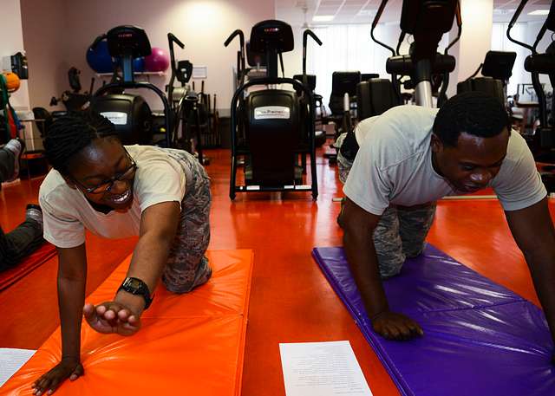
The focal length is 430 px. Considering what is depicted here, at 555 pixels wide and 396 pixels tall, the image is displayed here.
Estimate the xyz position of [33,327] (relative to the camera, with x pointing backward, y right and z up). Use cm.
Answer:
(-178, -100, -53)

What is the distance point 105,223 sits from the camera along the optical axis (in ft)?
4.71

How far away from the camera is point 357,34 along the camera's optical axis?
40.9 feet

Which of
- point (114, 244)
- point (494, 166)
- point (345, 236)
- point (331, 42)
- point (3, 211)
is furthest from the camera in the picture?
point (331, 42)

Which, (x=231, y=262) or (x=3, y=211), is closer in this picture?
(x=231, y=262)

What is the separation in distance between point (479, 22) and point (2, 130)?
25.4 feet

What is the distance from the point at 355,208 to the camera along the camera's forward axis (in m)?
1.49

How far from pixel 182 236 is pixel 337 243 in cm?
124

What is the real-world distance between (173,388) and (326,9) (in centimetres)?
1092

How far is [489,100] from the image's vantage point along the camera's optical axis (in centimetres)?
124

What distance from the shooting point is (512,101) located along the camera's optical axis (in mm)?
10156

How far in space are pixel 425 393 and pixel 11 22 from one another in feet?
21.9

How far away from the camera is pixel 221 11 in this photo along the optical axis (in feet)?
29.4

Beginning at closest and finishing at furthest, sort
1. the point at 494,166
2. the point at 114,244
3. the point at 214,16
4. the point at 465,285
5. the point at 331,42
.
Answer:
the point at 494,166 → the point at 465,285 → the point at 114,244 → the point at 214,16 → the point at 331,42

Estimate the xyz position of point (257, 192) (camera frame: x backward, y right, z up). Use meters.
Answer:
(-4.50, -0.21, 0.05)

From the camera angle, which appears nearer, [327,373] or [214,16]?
[327,373]

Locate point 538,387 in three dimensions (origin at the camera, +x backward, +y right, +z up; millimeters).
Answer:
(-1243, 750, -545)

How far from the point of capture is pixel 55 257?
2582 mm

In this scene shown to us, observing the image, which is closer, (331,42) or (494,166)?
(494,166)

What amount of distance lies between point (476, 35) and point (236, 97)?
6024 mm

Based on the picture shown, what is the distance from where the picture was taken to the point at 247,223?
3.28 meters

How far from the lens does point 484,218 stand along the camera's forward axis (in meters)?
3.29

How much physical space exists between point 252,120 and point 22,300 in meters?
2.25
